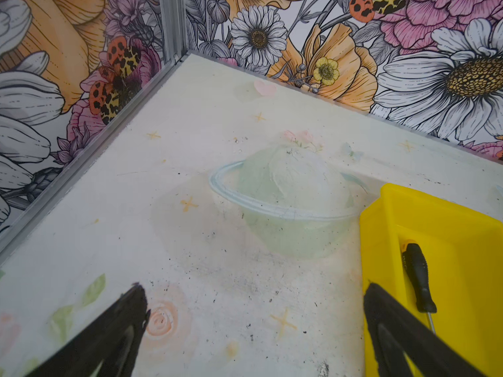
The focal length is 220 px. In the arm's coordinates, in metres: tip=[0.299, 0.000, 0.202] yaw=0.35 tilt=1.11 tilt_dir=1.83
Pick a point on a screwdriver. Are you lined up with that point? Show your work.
Screwdriver: pixel (415, 263)
Going straight down, the gripper lands at: (223, 331)
Error right in the image ≈ 0.253 m
Error up in the image ≈ 0.072 m
Image right, in the arm's axes = (cos(yaw), sin(yaw)) = (cos(0.35), sin(0.35)) = (0.939, 0.343)
Image up, in the arm's axes = (-sin(yaw), cos(yaw)) = (-0.343, 0.939)
Move = error right × image right + error up × image up = 0.253 × (0.939, 0.343) + 0.072 × (-0.343, 0.939) = (0.213, 0.154) m
Target = tip + move = (0.299, 0.000) + (0.213, 0.154) = (0.512, 0.154) m
Length of the move = √(0.213² + 0.154²) = 0.263 m
Lined up (within 0.02 m)? 0.263 ≥ 0.02, so no
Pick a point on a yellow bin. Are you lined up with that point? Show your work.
Yellow bin: pixel (489, 318)
Going straight down, the gripper lands at: (223, 331)
Error right in the image ≈ 0.337 m
Error up in the image ≈ 0.013 m
Image right, in the arm's axes = (cos(yaw), sin(yaw)) = (cos(0.35), sin(0.35)) = (0.939, 0.343)
Image up, in the arm's axes = (-sin(yaw), cos(yaw)) = (-0.343, 0.939)
Move = error right × image right + error up × image up = 0.337 × (0.939, 0.343) + 0.013 × (-0.343, 0.939) = (0.312, 0.128) m
Target = tip + move = (0.299, 0.000) + (0.312, 0.128) = (0.611, 0.128) m
Length of the move = √(0.312² + 0.128²) = 0.337 m
Lined up (within 0.02 m)? 0.337 ≥ 0.02, so no
